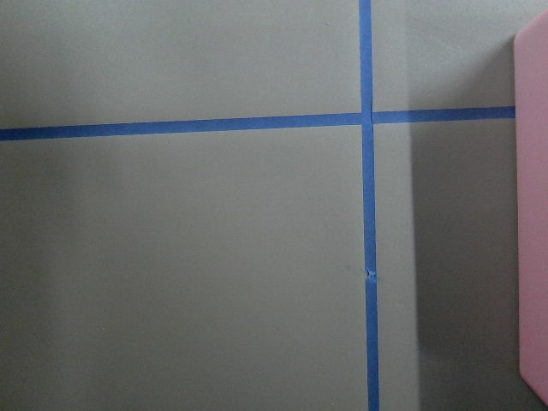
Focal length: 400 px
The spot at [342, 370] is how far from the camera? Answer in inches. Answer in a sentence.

The distance between the lens and the spot at [342, 370] is 13.8 inches.

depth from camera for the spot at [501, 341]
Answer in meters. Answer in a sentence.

The spot at [501, 341] appears at a camera distance of 0.344 meters.

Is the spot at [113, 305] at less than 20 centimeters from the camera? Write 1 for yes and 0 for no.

0

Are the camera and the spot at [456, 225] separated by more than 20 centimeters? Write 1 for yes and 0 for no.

1

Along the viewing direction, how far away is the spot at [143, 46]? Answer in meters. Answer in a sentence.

From the viewpoint of this photo, the spot at [143, 46] is 0.334 meters away.

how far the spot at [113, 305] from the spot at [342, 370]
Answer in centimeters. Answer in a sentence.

The vector from the spot at [113, 305] to the spot at [342, 370] has a length of 20.9 centimeters.

